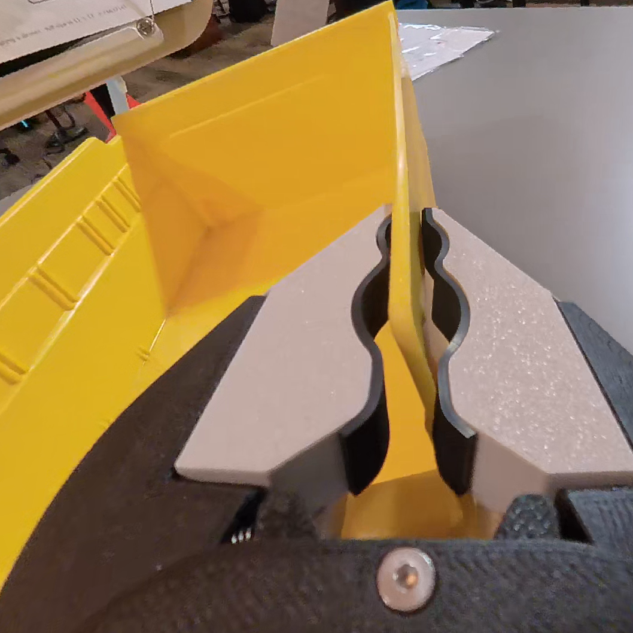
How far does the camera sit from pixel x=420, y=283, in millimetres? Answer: I'd estimate 128 mm.
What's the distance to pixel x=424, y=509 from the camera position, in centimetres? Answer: Roughly 13.7 cm.
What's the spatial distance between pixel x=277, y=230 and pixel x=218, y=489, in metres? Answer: ~0.294 m
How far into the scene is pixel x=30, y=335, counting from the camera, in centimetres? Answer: Pixel x=30, y=335 sits about 26.1 cm away.
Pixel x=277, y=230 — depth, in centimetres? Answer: 35.1 cm.
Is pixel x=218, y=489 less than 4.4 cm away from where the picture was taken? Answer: No
